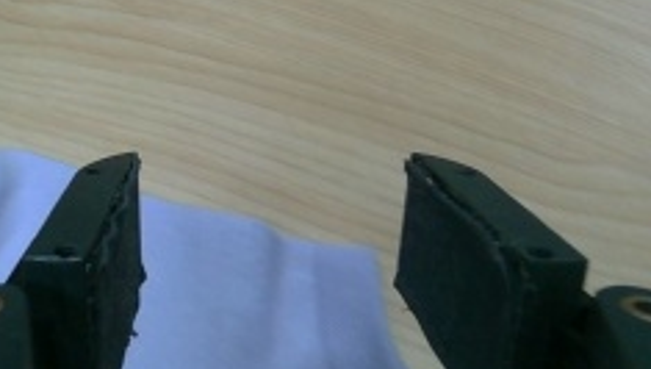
Measured from the camera, the point at (497,34) is 23 centimeters away.
From where the picture was taken, the point at (491,292) is about 8 centimeters away.
The camera sees the point at (56,84) at a depth of 20 centimeters.
Along the camera's viewing axis, the point at (217,134) is 20 centimeters out.
The point at (372,153) has a depth from the camera of 20 centimeters.
The point at (491,292) and the point at (56,84) are 17 centimeters apart.
Looking through the camera, the point at (267,159) is about 19 centimeters away.
In camera coordinates, the point at (602,328) has a depth of 7 centimeters.
